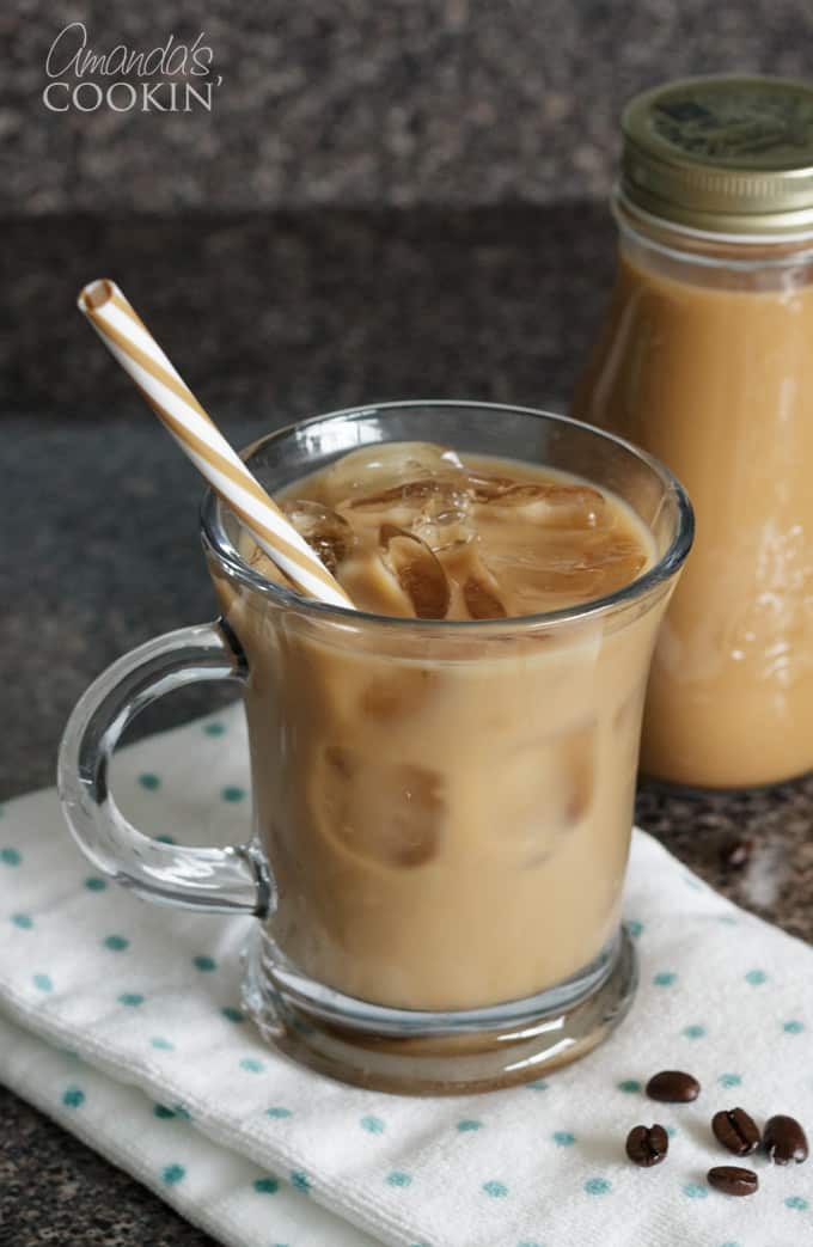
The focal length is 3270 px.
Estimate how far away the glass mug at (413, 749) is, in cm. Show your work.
Edges: (400, 400), (400, 1093)
Physical span ≈ 13.6 cm
Span in the image = 1093 - 400 = 693 px
Distance = focal length × physical span / span in the image = 3270 × 13.6 / 693 = 64.2 cm
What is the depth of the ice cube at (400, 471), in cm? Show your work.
Edges: (324, 491), (455, 452)
Physical span ≈ 2.8 cm
Span in the image = √((455 - 324)² + (491 - 452)²) = 137 px
Distance = focal length × physical span / span in the image = 3270 × 2.8 / 137 = 66.8 cm
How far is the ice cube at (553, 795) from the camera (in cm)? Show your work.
Edges: (557, 733), (539, 864)
Physical span ≈ 2.5 cm
Span in the image = √((557 - 539)² + (864 - 733)²) = 132 px
Distance = focal length × physical span / span in the image = 3270 × 2.5 / 132 = 61.9 cm
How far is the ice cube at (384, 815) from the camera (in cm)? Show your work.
Edges: (325, 805), (445, 806)
Physical span ≈ 2.3 cm
Span in the image = √((445 - 325)² + (806 - 805)²) = 120 px
Distance = focal length × physical span / span in the image = 3270 × 2.3 / 120 = 62.7 cm
